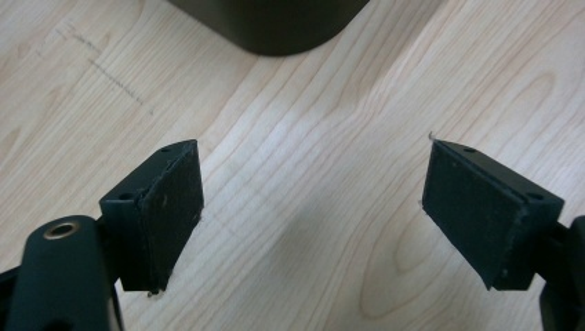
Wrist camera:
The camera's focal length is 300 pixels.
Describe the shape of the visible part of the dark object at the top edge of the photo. It has a smoothly rounded corner.
Distance from pixel 278,185 to the point near 272,24, in centimeters? Roughly is fine. They're about 7 centimeters apart.
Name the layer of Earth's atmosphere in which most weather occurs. The troposphere
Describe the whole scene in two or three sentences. The view looks down on a light wood-grain surface with a few faint dark marks at the upper left. Two black gripper fingers reach in from the lower left and right with nothing between them. Part of a dark object with a rounded corner is visible at the top.
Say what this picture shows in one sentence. A robot gripper's two black fingers are held open over a pale wood-grain surface, with part of a dark object at the top edge.
